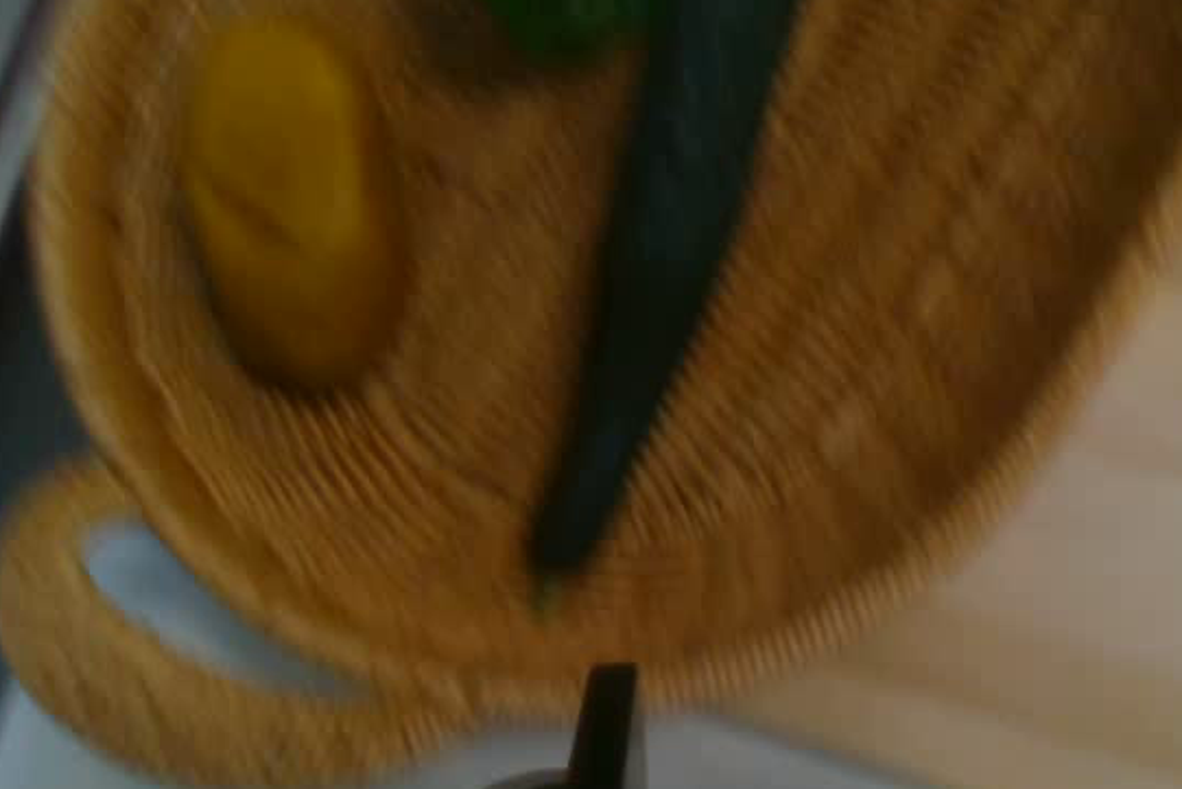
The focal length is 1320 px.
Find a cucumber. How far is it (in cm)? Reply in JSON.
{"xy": [719, 38], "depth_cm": 29.7}
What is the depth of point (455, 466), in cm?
34.5
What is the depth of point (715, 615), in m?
0.320
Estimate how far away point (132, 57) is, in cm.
34.3
